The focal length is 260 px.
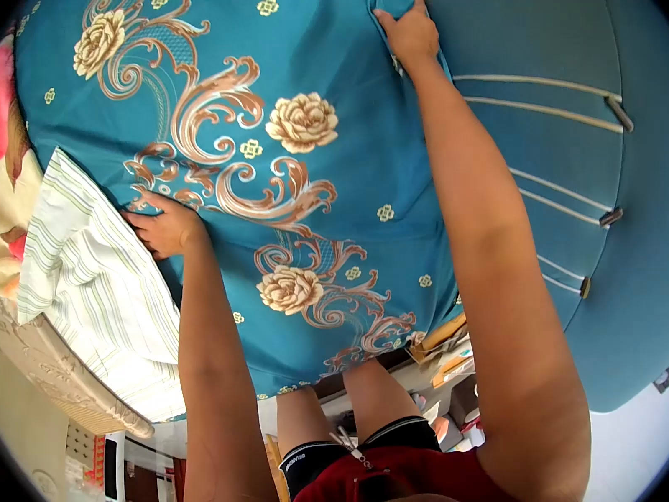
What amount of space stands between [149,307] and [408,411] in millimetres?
611

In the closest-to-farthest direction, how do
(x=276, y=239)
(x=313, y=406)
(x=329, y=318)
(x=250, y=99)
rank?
(x=250, y=99) < (x=276, y=239) < (x=329, y=318) < (x=313, y=406)

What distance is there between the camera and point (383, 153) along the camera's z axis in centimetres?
38.3

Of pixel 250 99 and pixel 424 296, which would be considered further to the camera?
pixel 424 296

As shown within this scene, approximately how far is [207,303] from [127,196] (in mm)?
227

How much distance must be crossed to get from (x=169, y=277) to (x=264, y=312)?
0.639ft

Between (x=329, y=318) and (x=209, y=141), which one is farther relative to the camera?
(x=329, y=318)

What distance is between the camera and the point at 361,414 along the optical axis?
1.822 ft

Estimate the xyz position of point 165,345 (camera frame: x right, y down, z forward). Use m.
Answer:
(-0.298, 0.171, 0.359)

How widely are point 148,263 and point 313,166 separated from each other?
1.054ft

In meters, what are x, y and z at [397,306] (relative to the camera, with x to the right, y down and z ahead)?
(0.138, 0.123, 0.548)

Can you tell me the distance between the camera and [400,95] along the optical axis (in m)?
0.340

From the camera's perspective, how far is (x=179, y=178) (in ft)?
0.976

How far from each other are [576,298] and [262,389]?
0.725 meters

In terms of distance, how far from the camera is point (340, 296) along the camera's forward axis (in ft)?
1.645

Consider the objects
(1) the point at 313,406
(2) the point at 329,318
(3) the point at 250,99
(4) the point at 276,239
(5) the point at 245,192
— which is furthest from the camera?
(1) the point at 313,406

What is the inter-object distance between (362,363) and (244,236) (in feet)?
1.477

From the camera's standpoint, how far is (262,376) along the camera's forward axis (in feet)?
1.859

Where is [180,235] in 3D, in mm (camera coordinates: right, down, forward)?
(-247, -22, 358)

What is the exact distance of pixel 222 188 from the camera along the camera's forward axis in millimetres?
323

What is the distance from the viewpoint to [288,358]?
557 mm

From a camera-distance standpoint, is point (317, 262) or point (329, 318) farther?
point (329, 318)

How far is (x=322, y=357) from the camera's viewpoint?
58.3 centimetres
